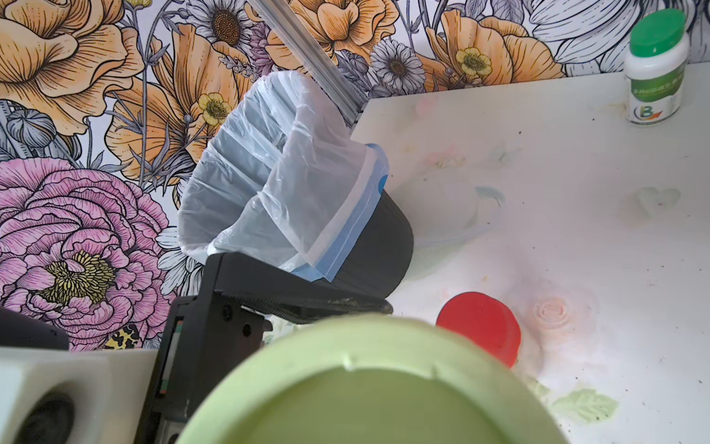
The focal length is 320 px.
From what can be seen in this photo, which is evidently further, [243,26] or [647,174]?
[243,26]

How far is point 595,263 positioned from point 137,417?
1.368ft

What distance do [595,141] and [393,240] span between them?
11.25 inches

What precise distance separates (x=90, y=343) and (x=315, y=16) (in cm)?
70.6

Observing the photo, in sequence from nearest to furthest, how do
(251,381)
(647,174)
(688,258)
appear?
1. (251,381)
2. (688,258)
3. (647,174)

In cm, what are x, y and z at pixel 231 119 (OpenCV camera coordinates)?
(-17.3, -13.2, 47.2)

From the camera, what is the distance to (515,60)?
0.508 meters

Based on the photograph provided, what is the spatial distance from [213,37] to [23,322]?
23.81 inches

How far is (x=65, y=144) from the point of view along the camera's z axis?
0.530m

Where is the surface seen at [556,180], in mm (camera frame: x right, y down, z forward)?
(266, -49, 410)

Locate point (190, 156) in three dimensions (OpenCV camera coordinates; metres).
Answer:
(-0.313, -0.113, 0.637)

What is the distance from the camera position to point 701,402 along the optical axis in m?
0.242

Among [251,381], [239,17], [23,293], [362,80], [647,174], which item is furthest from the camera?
[362,80]

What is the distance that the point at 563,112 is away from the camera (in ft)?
1.474

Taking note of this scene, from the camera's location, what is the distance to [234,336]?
15.2 cm

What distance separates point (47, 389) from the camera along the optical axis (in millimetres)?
76

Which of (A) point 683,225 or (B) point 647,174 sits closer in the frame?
(A) point 683,225

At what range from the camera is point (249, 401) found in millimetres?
59

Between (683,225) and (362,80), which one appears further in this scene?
(362,80)

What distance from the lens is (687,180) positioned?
322 mm

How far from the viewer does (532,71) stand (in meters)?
0.508

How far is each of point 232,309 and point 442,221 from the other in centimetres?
39.7

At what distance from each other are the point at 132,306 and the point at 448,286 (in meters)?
0.582
